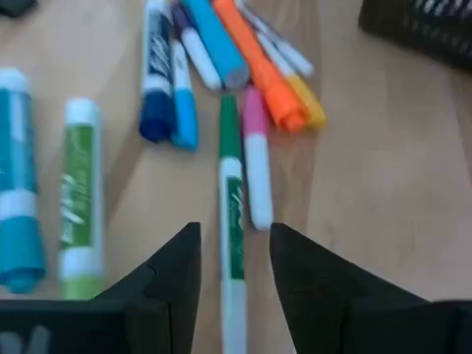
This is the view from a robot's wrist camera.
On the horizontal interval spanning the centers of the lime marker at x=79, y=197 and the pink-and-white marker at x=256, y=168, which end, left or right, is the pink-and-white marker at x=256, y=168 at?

right

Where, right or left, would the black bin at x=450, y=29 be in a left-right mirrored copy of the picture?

left

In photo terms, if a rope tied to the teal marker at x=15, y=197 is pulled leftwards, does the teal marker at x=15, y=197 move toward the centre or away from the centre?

away from the centre

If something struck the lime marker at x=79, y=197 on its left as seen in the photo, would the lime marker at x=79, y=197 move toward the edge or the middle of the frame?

the middle

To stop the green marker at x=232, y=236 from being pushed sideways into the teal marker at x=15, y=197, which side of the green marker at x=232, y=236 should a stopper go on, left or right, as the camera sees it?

left

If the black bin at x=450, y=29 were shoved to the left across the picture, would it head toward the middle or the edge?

the middle

